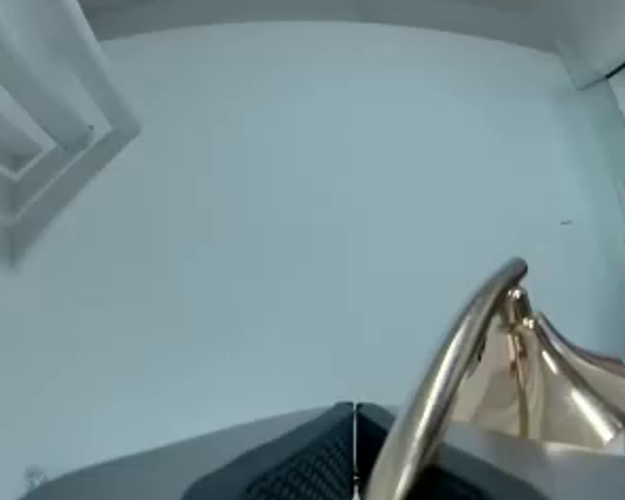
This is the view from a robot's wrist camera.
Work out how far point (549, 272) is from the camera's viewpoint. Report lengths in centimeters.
Looks like 110.3 cm.

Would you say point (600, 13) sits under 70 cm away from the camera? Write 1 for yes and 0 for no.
0

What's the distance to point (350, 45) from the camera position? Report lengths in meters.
I'd estimate 1.099 m.

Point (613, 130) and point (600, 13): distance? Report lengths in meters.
Around 0.725 m, point to point.

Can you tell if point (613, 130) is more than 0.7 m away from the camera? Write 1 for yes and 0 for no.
1

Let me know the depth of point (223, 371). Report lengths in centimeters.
That's 89.6 cm.

